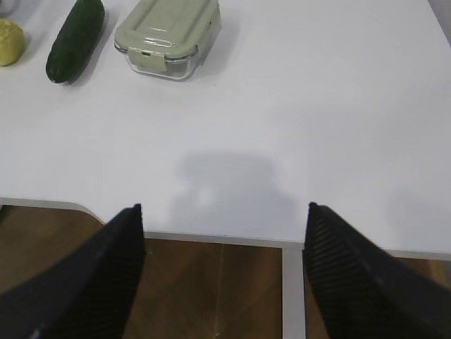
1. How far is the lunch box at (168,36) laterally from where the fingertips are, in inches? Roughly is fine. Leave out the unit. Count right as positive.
-2
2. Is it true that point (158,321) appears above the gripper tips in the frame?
no
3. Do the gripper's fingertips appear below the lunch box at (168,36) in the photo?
yes
